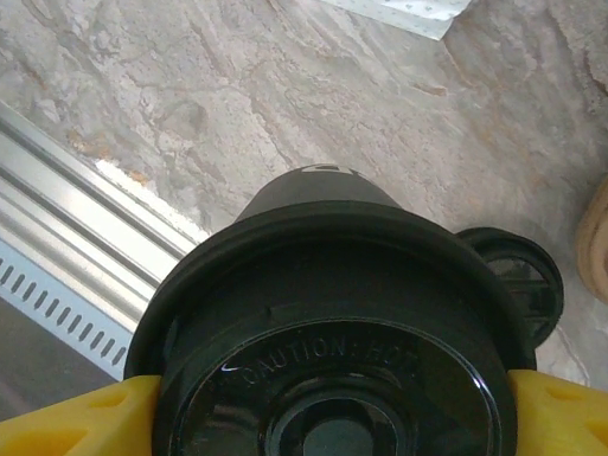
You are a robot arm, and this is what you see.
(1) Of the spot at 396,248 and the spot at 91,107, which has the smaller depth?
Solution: The spot at 396,248
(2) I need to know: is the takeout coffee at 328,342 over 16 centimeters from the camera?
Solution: No
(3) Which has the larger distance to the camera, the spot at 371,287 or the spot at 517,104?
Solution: The spot at 517,104
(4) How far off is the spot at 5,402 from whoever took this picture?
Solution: 40.0 centimeters
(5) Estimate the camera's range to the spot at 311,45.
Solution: 33.6 centimeters
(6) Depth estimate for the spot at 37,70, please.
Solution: 35.8 centimeters
